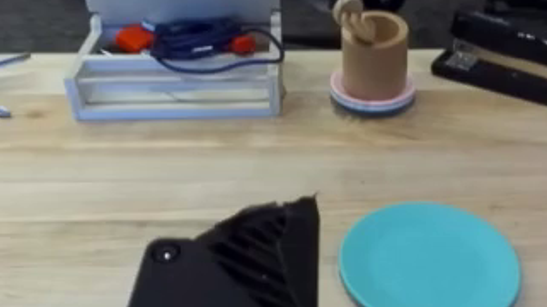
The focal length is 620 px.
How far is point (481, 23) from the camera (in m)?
0.570
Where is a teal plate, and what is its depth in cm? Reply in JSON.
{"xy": [428, 261], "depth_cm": 40.3}
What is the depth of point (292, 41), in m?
2.465
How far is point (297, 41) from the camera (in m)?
2.461
